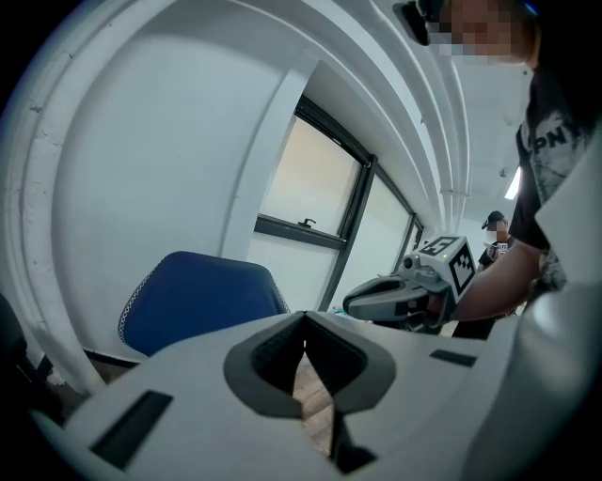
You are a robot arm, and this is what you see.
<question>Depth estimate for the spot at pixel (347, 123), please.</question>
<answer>33.5 inches.</answer>
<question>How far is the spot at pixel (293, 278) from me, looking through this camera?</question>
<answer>43.1 inches.</answer>
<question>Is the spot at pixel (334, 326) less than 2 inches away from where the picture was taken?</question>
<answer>Nope.</answer>
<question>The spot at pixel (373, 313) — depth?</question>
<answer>6.2 inches.</answer>
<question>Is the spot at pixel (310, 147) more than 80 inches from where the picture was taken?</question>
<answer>Nope.</answer>
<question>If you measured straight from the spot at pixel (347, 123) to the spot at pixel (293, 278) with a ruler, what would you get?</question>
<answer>49.8 inches.</answer>
